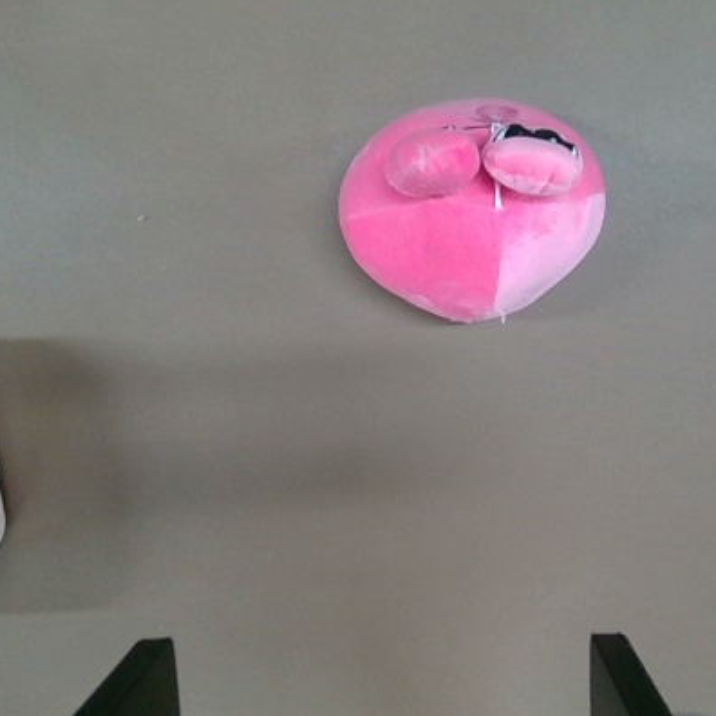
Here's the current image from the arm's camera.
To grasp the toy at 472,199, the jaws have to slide right.
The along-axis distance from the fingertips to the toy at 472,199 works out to 277 mm.
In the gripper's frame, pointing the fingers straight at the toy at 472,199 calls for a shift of 39 mm right and 145 mm up.
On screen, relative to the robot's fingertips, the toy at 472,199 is higher.
